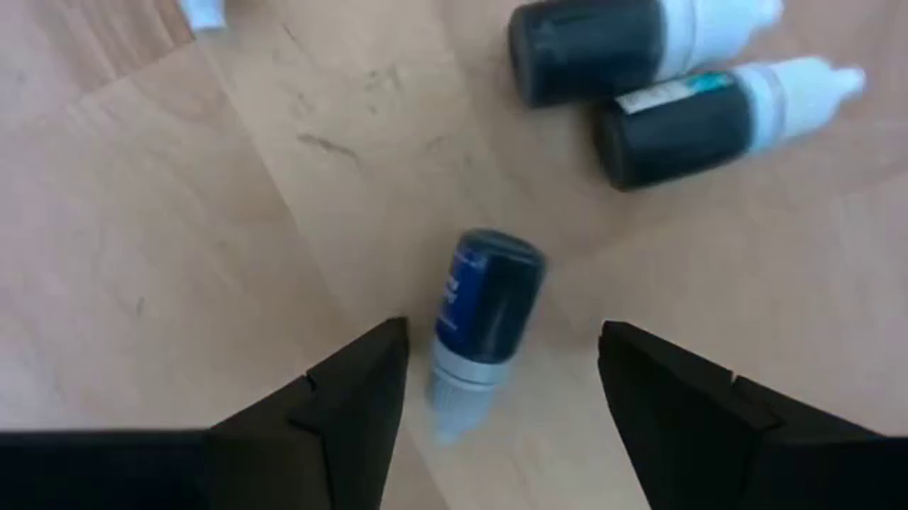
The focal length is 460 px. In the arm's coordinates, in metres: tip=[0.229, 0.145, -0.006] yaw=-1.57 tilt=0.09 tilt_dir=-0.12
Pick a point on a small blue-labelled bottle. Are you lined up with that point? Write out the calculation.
Small blue-labelled bottle: pixel (483, 303)
Spot straight below the gripper: (501, 335)
Offset right in the image: about -0.005 m
Offset up in the image: about 0.013 m
Image right, in the arm's axes = (cos(yaw), sin(yaw)) = (cos(-1.57), sin(-1.57)) = (0.001, -1.000)
Image up, in the arm's axes = (-sin(yaw), cos(yaw)) = (1.000, 0.001)
Move = offset right * image right + offset up * image up = -0.005 * (0.001, -1.000) + 0.013 * (1.000, 0.001) = (0.013, 0.005) m
New position = tip + move = (0.229, 0.145) + (0.013, 0.005) = (0.242, 0.150) m
Distance to move = sqrt(0.013^2 + 0.005^2) = 0.014 m
Lined up (within 0.02 m)? 0.014 < 0.02, so yes
